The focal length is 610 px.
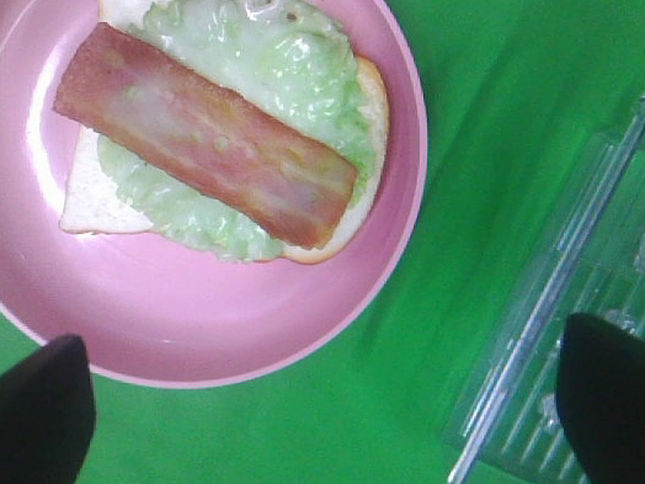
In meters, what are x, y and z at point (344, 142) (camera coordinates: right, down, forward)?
(0.009, -0.042, 0.258)

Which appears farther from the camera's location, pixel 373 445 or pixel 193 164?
pixel 373 445

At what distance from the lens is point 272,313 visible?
287mm

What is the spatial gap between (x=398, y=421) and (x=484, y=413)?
0.043 metres

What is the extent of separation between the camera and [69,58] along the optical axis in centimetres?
26.7

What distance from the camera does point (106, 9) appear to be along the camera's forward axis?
24.9cm

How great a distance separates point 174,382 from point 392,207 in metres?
0.121

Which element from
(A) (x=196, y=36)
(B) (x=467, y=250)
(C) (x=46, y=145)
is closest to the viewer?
(A) (x=196, y=36)

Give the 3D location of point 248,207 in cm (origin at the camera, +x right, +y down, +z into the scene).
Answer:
(-3.2, -1.5, 25.9)

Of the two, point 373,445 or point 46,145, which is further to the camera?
point 373,445

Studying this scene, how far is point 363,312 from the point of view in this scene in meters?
0.299

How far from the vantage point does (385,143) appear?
0.262 m

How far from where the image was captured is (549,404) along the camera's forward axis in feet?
1.026

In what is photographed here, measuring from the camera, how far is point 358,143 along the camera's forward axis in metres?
0.259

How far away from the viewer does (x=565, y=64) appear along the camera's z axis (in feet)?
0.935

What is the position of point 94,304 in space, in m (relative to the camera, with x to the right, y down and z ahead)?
(-0.104, 0.028, 0.281)

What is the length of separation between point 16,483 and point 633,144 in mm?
265

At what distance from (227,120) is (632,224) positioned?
198mm

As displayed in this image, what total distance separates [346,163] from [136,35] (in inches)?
3.97

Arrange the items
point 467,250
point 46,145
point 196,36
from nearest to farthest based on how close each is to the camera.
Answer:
point 196,36 → point 46,145 → point 467,250

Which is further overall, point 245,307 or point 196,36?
point 245,307

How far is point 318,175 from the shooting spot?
258mm

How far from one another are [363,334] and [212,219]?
95 mm
